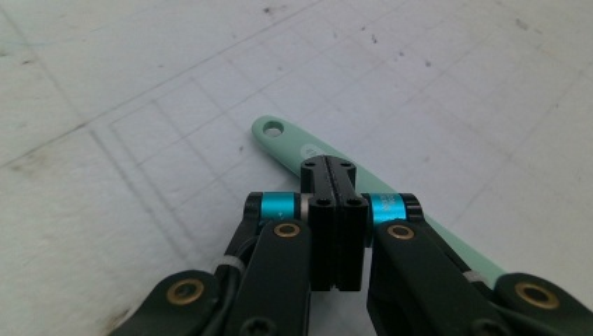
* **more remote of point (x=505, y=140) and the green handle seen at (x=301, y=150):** point (x=505, y=140)
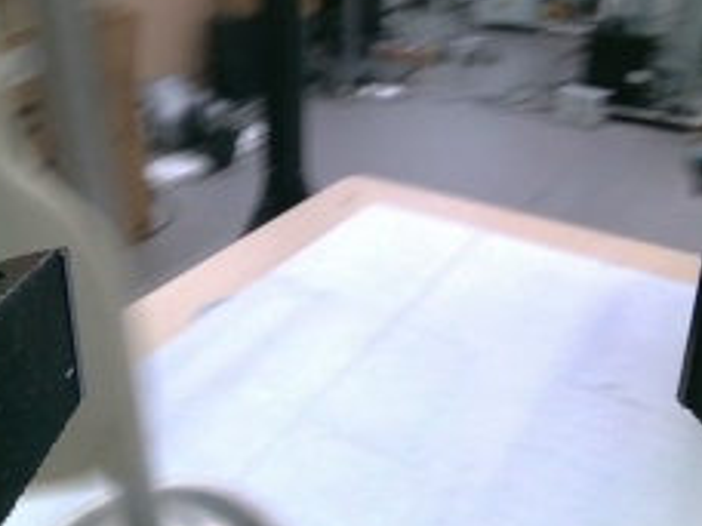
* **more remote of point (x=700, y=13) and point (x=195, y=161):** point (x=700, y=13)
